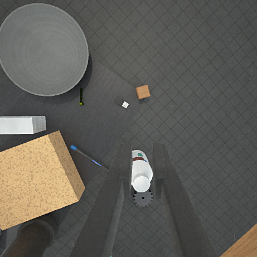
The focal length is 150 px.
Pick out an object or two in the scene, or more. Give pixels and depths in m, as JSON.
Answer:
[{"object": "gear", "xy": [143, 198], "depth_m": 0.394}, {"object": "USB stick", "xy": [121, 102], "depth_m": 0.356}, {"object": "bowl", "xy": [42, 49], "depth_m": 0.341}, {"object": "bolt", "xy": [81, 96], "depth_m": 0.354}, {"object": "bottle", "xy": [141, 171], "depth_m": 0.282}, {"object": "pen", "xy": [89, 158], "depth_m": 0.373}]

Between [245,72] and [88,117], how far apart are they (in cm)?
40.0

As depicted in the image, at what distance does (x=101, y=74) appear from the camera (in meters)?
0.354

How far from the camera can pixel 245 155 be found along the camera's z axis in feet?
1.288

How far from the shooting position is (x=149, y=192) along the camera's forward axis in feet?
1.273

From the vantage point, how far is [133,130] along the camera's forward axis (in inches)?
14.84

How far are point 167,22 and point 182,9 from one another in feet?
0.148

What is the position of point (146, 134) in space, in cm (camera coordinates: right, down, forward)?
(4.7, 1.6, 37.9)

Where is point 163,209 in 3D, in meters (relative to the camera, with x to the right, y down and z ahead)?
(0.094, 0.218, 0.409)

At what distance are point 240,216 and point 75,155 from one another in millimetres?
483

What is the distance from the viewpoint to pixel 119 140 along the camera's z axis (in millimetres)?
380

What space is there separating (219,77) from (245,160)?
0.230 meters

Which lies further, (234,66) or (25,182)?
(234,66)

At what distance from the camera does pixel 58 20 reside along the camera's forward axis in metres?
0.317

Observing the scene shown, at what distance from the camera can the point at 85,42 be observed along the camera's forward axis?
30.8 cm

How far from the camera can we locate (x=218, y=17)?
34.3cm
